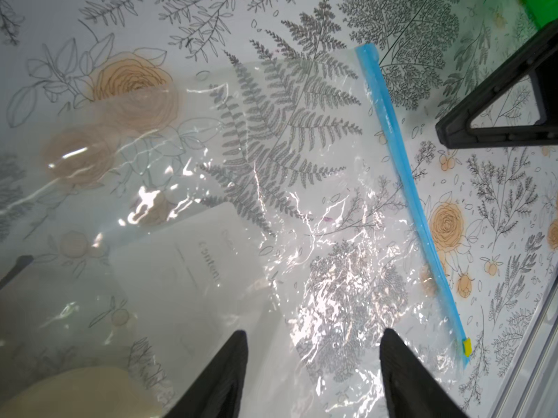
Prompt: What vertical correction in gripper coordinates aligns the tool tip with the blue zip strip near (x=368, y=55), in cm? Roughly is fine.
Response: 10 centimetres up

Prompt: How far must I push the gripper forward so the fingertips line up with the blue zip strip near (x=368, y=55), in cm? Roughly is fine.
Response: 14 centimetres

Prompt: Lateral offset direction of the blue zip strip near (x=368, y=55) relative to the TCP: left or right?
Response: right

